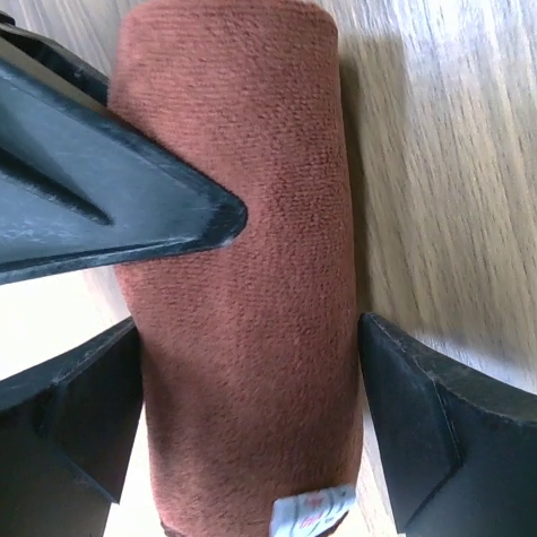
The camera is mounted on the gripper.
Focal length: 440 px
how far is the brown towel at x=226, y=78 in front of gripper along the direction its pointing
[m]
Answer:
0.02 m or so.
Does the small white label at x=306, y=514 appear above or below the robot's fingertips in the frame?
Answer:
The small white label at x=306, y=514 appears below the robot's fingertips in the frame.
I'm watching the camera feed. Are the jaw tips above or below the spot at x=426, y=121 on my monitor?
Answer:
The jaw tips appear below the spot at x=426, y=121 in the 2D image.
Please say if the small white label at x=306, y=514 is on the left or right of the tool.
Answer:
Right for the small white label at x=306, y=514.
